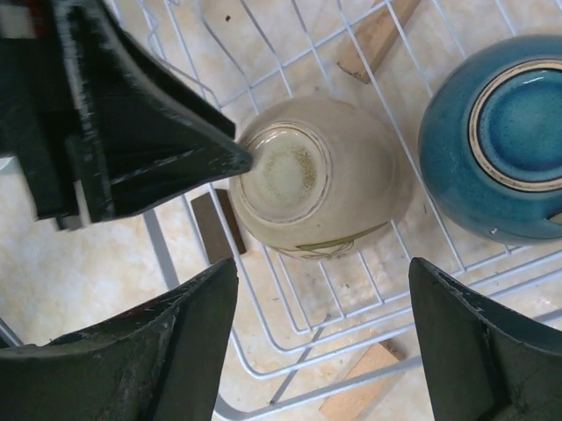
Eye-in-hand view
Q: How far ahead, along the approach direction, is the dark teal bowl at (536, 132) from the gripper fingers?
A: 6.0 cm.
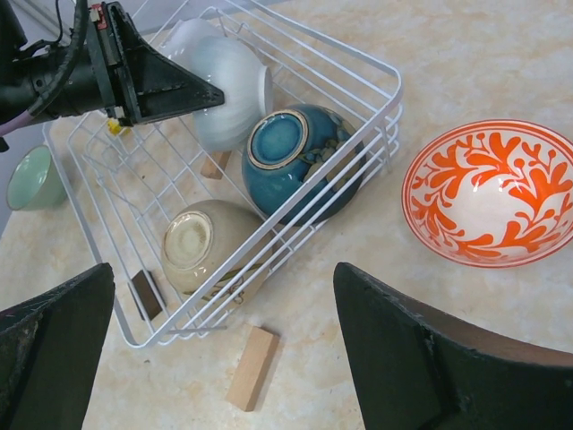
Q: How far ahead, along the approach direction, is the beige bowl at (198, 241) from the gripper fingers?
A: 13.5 cm.
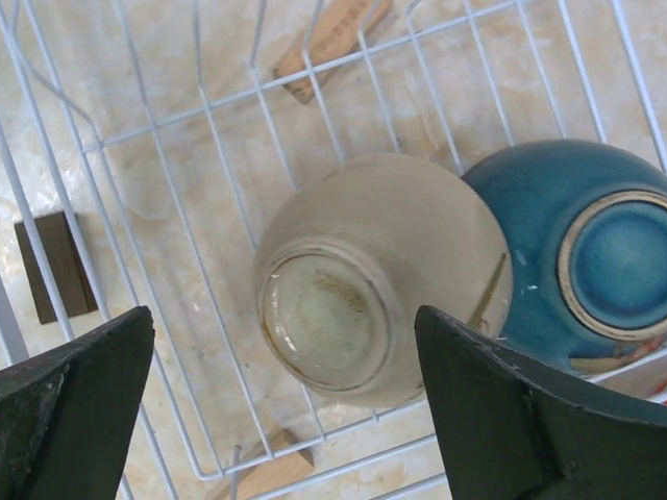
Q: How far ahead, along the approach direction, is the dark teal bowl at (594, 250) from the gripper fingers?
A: 3.5 cm.
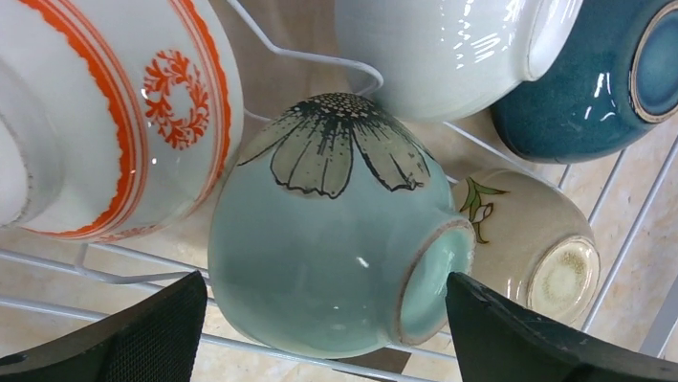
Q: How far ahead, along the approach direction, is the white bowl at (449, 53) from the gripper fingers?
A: 6.6 cm.
